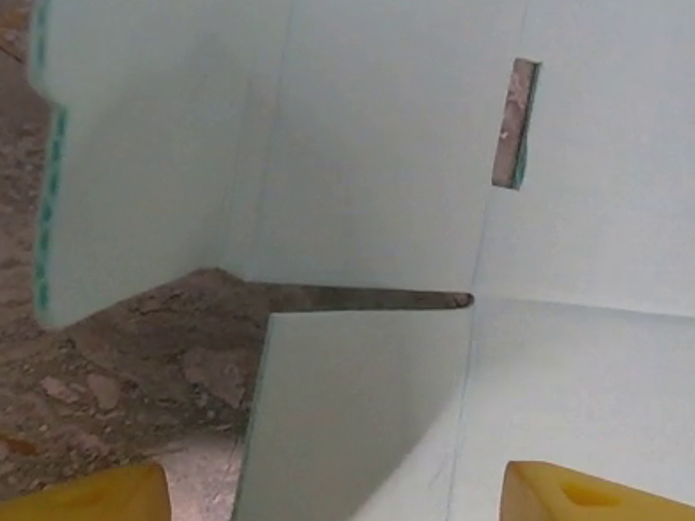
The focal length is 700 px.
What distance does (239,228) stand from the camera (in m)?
0.096

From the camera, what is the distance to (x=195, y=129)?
91 millimetres

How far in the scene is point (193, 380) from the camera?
0.099 metres

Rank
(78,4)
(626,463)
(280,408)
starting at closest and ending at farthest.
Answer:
(78,4)
(280,408)
(626,463)

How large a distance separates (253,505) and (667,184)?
0.089 meters

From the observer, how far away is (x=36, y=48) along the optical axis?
0.272 feet

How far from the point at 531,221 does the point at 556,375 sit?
0.093 feet

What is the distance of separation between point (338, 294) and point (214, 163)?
0.089 ft

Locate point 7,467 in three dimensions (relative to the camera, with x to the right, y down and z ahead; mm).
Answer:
(-46, 28, 92)

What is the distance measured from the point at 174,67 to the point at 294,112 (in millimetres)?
18

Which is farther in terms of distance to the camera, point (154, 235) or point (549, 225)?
point (549, 225)

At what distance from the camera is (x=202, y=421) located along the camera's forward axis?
10.1cm

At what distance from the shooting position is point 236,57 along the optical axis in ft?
0.301

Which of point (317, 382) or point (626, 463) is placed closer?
point (317, 382)

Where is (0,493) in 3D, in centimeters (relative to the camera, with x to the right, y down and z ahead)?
(-4.7, 3.1, 9.2)

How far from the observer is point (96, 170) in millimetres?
86

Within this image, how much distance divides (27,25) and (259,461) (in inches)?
2.66

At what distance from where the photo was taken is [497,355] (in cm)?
11.8

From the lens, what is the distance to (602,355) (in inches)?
4.97

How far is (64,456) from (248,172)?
47mm

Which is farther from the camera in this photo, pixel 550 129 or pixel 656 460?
pixel 656 460

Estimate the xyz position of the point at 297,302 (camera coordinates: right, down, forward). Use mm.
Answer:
(-7, 6, 103)

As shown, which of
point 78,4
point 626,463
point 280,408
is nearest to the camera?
point 78,4
